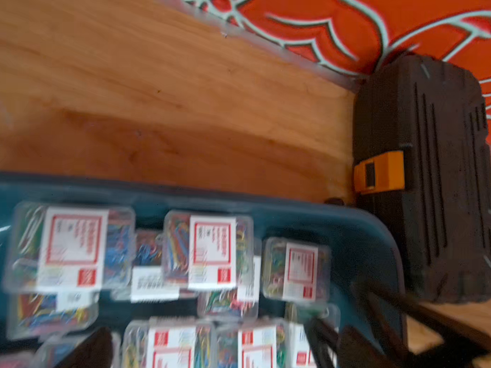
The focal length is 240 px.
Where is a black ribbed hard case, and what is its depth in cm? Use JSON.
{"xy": [431, 183], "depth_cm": 23.9}
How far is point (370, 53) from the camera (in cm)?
28.2
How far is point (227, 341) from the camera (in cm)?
19.7
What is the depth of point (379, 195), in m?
0.259
